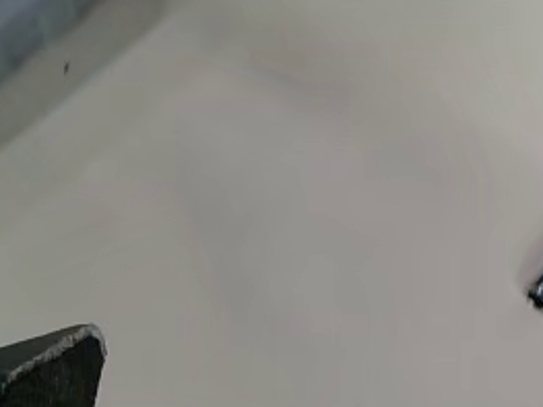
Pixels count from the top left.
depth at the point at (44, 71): 9.4 inches
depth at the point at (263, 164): 8.9 inches
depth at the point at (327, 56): 9.6 inches
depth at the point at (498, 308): 8.1 inches
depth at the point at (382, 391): 7.7 inches
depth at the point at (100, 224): 8.6 inches
